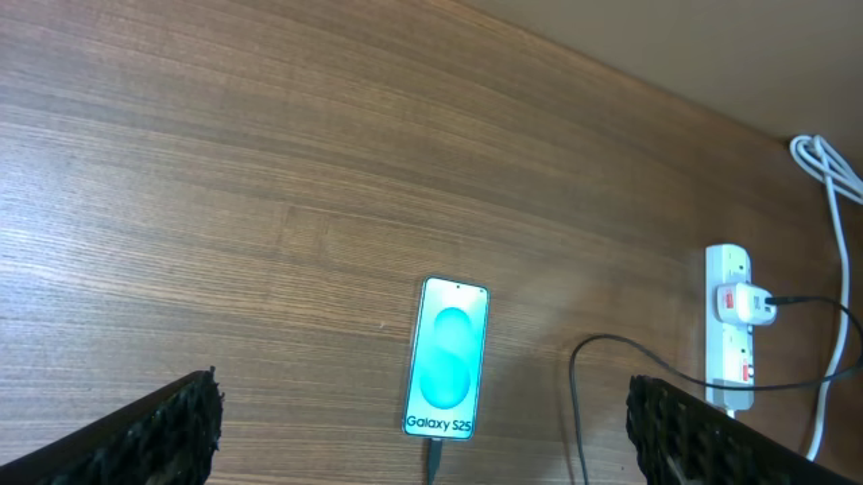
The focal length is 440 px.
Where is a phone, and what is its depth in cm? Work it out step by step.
Position in the image: (441, 399)
Opposite edges: (437, 436), (456, 281)
Apparent span = √((456 − 437)² + (436 − 281)²) = 156 px
True span ≈ 14.5 cm
Depth = focal length × true span / apparent span = 440 × 14.5 / 156 = 40.9 cm
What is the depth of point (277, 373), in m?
0.367
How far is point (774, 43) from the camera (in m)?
0.516
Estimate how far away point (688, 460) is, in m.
0.079
